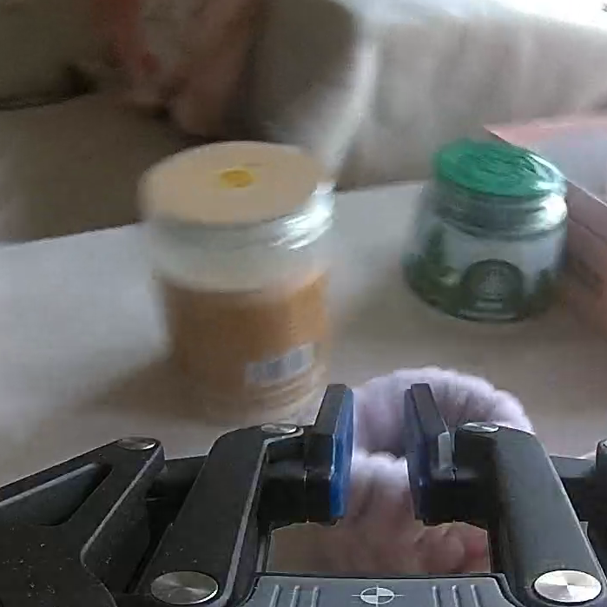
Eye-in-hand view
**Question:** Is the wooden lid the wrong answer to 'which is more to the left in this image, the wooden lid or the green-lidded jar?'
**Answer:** no

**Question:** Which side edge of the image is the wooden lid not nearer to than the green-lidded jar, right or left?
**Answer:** right

